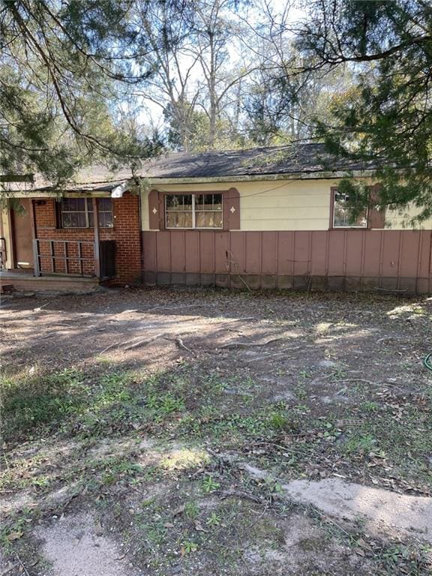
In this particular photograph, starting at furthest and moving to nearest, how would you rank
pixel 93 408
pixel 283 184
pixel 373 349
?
pixel 283 184 > pixel 373 349 > pixel 93 408

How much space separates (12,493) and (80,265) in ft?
28.8

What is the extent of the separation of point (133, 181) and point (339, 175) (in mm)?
4566

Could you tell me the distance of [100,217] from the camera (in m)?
10.7

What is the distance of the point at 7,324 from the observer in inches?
266

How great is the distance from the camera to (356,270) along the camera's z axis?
9.17 meters

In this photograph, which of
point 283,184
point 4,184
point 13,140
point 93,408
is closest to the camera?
point 93,408

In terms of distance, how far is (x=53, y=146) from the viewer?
21.0 feet

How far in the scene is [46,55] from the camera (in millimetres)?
5523

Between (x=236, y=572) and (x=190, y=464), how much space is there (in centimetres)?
91

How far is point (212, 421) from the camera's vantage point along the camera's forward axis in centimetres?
332

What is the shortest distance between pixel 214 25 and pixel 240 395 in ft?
13.8

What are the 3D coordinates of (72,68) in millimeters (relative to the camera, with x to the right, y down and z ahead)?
(-1986, -3033, 5574)

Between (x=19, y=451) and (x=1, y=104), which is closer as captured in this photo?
(x=19, y=451)

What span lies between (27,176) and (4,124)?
0.80 m

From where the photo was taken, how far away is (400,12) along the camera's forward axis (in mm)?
3973

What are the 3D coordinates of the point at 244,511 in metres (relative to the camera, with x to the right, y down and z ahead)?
(0.16, 1.25, 2.26)

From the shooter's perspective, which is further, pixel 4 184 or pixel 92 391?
pixel 4 184

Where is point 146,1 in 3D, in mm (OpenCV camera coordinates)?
(-755, -3114, 4387)

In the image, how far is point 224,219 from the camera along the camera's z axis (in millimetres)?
9773

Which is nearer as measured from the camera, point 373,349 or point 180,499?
point 180,499

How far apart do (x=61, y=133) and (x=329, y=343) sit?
518 centimetres

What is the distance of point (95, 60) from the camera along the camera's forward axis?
5.38 m
